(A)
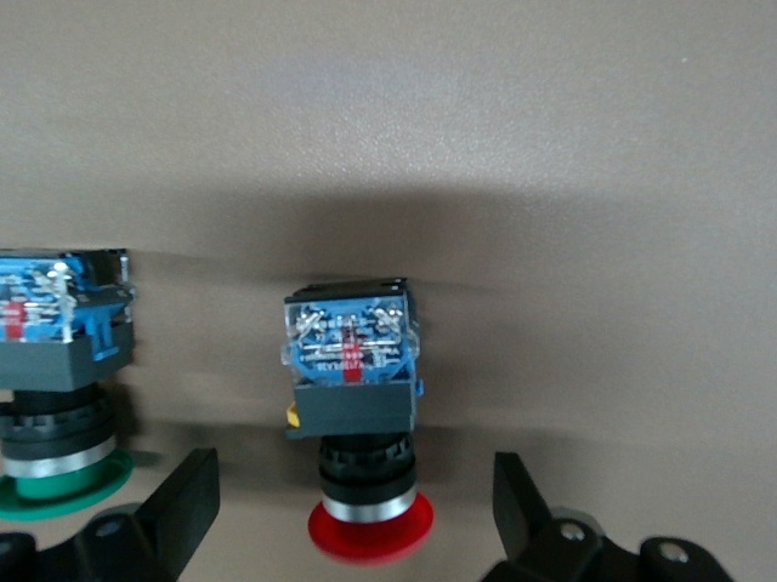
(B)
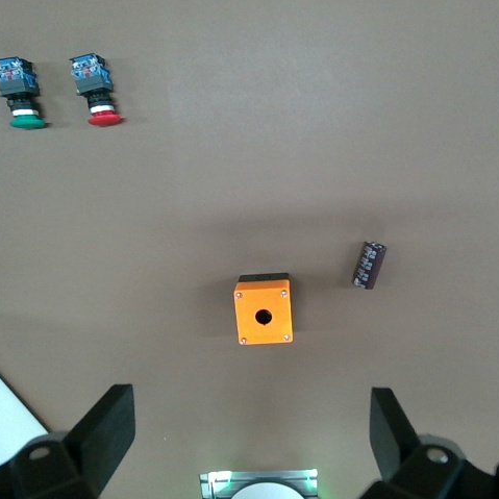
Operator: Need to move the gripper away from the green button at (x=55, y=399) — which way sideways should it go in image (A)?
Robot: right
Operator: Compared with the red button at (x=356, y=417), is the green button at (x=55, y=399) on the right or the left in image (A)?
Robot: left
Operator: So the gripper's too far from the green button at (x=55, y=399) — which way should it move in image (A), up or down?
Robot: up
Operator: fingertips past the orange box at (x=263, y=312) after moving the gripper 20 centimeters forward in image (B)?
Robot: No.
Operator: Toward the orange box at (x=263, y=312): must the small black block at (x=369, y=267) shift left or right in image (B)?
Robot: left
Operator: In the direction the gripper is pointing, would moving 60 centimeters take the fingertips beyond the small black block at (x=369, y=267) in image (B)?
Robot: Yes.
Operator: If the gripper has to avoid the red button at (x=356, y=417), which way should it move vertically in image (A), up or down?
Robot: down
